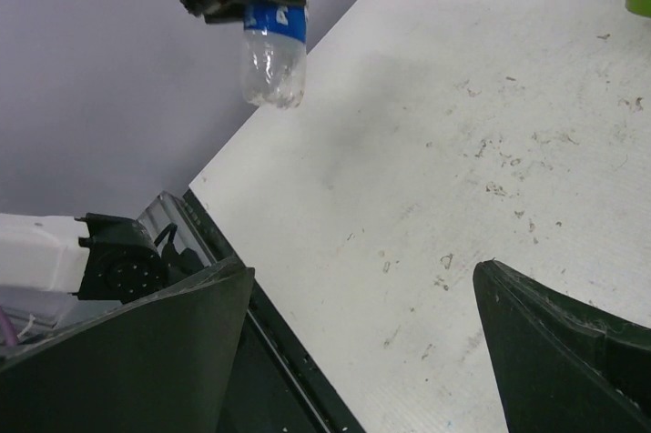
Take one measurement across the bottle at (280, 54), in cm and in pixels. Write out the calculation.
Real span ≈ 6.4 cm
Edge pixels: (243, 53), (305, 56)
Span in pixels = sqrt((305 - 243)^2 + (56 - 53)^2) = 62 px
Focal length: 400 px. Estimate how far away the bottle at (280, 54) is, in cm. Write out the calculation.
Depth = focal length * real span / span in pixels = 400 * 6.4 / 62 = 41.3 cm
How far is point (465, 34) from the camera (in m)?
0.495
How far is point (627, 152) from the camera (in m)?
0.313
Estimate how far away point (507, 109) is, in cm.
39.9
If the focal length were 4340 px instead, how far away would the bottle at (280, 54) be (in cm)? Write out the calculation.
Depth = focal length * real span / span in pixels = 4340 * 6.4 / 62 = 448.0 cm
